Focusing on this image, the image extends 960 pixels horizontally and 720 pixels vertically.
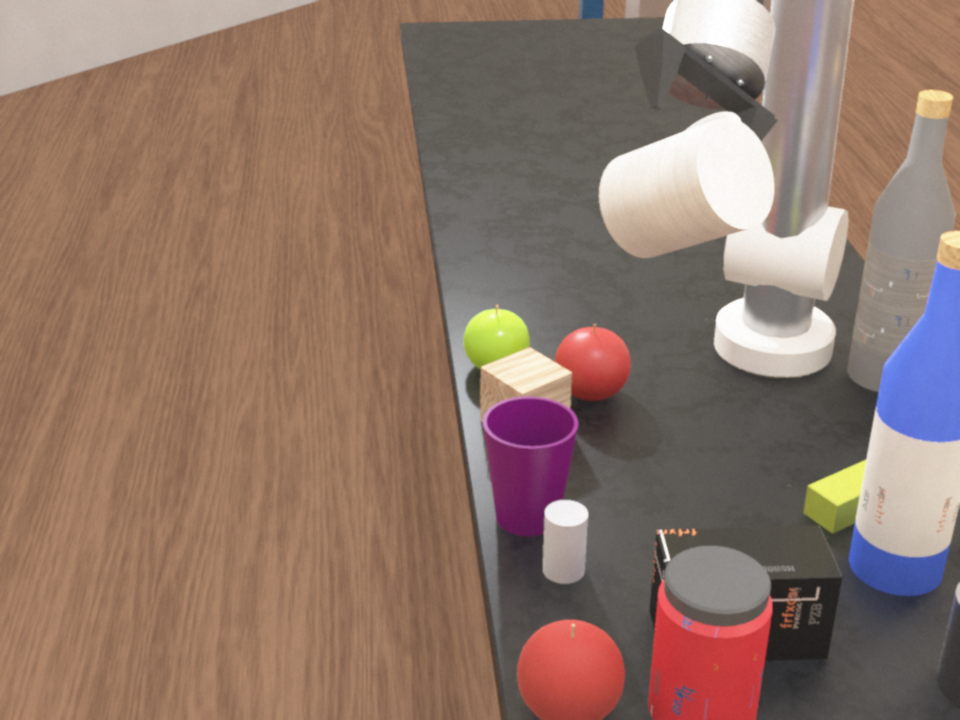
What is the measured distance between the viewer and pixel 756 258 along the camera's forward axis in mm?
1348

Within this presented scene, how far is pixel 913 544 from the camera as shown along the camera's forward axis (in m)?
1.069

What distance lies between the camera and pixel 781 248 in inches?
52.54

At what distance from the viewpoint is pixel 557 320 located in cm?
149.5

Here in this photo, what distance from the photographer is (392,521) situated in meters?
2.258

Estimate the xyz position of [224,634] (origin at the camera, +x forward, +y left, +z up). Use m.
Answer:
(2.016, 0.383, -0.411)

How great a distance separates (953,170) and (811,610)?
2.875 meters

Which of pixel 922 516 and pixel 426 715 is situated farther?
pixel 426 715

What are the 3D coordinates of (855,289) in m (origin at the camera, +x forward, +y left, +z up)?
(1.564, -0.436, 0.082)

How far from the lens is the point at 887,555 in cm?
108.3

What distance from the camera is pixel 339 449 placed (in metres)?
2.442

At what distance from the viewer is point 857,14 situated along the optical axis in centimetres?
487.2

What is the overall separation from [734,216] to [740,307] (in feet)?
1.789

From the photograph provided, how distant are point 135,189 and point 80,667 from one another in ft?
5.820

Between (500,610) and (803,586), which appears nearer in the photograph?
(803,586)

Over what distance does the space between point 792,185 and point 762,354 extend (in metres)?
0.181

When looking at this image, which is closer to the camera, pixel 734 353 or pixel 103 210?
pixel 734 353

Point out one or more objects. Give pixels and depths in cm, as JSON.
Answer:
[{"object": "cup", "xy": [528, 467], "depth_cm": 111.3}, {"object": "bottle", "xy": [903, 245], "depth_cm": 128.6}]
